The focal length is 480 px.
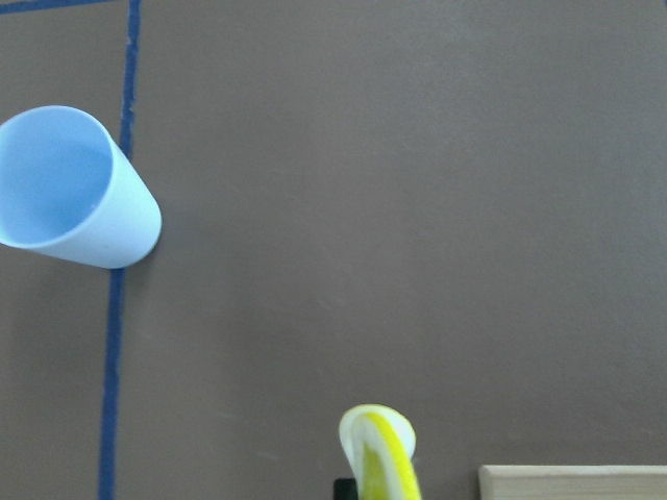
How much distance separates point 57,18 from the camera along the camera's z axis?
37.3cm

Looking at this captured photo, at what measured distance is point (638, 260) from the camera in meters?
0.293

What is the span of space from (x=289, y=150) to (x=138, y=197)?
0.104 meters

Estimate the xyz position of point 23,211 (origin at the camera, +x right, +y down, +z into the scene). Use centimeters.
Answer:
(-17.7, -2.1, 27.3)

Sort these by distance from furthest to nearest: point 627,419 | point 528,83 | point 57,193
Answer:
point 528,83 > point 57,193 > point 627,419

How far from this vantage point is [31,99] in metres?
0.354

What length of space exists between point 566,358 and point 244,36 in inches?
12.15

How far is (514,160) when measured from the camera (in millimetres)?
316

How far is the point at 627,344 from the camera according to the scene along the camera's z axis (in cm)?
28.0

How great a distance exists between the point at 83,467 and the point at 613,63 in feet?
1.398

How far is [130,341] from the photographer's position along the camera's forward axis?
11.78 inches

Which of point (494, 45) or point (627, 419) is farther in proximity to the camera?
point (494, 45)

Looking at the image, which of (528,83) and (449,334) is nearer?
(449,334)

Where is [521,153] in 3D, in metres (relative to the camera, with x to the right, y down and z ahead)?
(0.123, -0.062, 0.317)

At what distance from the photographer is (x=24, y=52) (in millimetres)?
366

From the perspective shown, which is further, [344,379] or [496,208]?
[496,208]

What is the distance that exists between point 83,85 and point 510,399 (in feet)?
1.183

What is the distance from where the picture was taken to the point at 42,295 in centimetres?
31.1

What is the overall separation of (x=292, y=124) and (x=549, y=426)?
0.812 feet

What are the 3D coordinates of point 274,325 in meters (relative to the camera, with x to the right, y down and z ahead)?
(-0.037, 0.047, 0.296)

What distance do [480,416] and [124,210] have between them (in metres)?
0.228

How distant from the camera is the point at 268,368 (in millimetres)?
290

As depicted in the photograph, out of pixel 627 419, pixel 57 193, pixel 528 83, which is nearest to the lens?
pixel 627 419
